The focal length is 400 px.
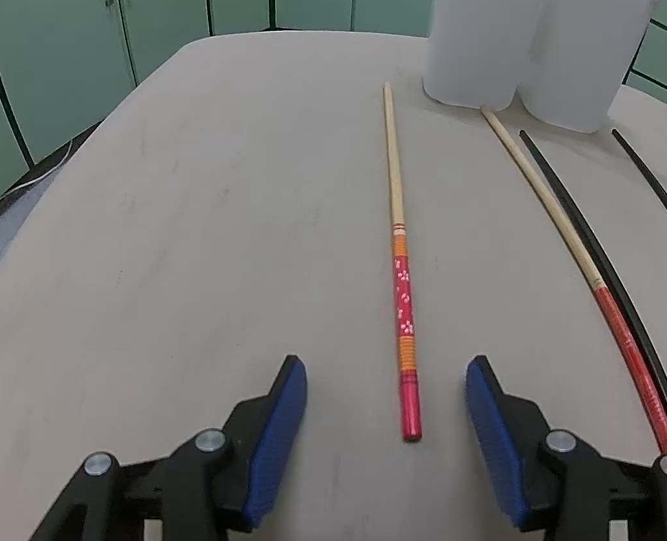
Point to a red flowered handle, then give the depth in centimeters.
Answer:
(401, 259), 15.5 centimeters

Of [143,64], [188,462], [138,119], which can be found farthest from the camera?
[143,64]

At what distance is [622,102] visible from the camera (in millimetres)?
288

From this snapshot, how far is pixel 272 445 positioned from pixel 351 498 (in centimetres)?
3.4

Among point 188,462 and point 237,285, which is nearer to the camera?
point 188,462

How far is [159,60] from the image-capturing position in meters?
1.295

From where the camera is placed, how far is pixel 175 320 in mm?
143

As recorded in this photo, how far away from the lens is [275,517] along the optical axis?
0.099 metres

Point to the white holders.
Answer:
[528, 28]

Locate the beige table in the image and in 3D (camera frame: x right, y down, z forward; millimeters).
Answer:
(161, 267), at (-75, -1, 160)

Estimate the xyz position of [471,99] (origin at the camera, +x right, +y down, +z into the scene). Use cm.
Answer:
(9.1, -11.8, 24.2)

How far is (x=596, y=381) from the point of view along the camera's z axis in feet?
0.392

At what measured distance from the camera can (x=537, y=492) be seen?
6.1 cm

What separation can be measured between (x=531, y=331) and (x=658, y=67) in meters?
1.613

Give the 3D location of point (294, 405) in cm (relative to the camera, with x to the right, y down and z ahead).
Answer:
(-1.2, 3.9, 11.0)

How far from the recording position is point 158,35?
4.014 ft

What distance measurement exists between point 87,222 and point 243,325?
11.5 cm

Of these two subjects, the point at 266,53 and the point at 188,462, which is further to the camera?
the point at 266,53

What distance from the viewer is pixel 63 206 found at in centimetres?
19.1

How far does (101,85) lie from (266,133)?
1331 mm
